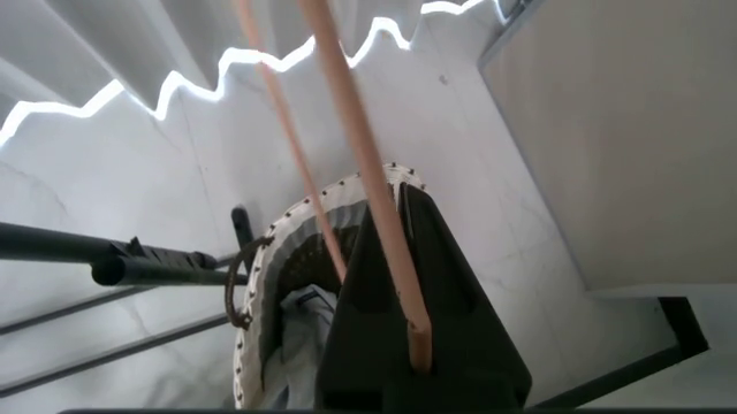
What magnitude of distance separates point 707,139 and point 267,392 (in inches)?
37.49

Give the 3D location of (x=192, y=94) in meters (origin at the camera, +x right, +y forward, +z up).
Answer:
(-0.513, 1.096, 0.336)

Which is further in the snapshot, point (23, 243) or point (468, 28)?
point (468, 28)

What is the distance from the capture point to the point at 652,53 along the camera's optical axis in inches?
30.33

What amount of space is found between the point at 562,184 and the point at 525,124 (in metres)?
0.215

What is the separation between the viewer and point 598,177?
3.184ft

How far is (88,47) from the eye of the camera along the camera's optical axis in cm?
82.3

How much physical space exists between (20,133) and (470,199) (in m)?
1.298

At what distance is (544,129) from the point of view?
1.085 m

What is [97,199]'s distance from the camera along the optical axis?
100.6 cm

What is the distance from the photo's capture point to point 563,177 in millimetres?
1074

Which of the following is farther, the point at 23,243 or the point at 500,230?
the point at 500,230

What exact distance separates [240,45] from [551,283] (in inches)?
45.13

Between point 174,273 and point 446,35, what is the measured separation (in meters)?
1.173

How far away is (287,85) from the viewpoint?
1140 mm

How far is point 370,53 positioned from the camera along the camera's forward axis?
3.920ft

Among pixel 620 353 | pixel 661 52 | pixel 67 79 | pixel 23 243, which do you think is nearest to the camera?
pixel 23 243

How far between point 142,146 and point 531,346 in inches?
49.67

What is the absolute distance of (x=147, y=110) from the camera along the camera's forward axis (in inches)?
42.09

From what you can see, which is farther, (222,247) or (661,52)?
(222,247)

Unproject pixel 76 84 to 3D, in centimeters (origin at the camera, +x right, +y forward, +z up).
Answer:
(-75.8, 95.9, 32.4)

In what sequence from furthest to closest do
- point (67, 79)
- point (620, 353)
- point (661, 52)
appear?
point (620, 353)
point (67, 79)
point (661, 52)

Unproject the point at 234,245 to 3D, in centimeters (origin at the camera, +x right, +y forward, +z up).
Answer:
(-36.3, 102.5, -10.5)
